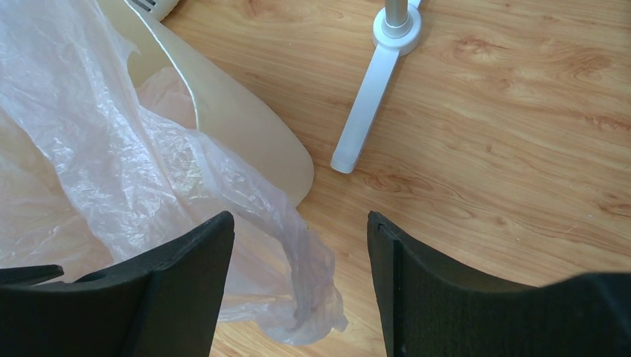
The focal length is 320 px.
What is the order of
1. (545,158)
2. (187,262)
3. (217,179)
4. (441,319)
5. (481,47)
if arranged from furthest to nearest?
(481,47)
(545,158)
(217,179)
(187,262)
(441,319)

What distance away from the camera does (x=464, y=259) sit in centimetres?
36.5

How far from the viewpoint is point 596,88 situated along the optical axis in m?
0.34

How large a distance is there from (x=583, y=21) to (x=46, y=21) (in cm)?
48.4

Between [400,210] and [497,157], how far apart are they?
4.90 inches

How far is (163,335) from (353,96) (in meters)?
0.38

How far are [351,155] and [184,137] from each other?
0.25m

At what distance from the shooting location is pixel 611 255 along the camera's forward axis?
32.4cm

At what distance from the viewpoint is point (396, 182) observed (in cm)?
39.5

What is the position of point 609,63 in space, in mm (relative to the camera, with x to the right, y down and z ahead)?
(314, -120, 337)

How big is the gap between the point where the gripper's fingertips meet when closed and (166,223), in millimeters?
76

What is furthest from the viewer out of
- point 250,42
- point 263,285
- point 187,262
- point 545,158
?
point 250,42

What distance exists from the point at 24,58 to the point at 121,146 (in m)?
0.07

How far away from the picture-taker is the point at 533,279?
34.3 cm

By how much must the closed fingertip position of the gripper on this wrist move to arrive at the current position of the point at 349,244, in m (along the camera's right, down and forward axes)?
(0.053, 0.066, 0.258)

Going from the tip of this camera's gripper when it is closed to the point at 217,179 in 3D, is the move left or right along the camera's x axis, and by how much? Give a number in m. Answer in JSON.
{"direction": "left", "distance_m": 0.043}

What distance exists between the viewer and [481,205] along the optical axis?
364mm

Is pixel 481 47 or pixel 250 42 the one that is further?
pixel 250 42

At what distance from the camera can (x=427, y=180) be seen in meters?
0.38

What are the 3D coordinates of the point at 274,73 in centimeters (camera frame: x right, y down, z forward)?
(-5.4, -14.8, 45.6)

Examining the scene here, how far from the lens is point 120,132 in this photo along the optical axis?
0.17m

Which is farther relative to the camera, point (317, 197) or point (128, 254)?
point (317, 197)

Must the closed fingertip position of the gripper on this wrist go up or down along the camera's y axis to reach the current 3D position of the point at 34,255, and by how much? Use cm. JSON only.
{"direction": "down", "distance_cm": 3.9}

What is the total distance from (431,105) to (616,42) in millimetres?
193

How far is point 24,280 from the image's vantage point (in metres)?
0.17

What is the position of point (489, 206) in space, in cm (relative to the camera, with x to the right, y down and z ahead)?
(20.1, 3.4, 36.1)

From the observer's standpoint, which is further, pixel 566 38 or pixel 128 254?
pixel 566 38
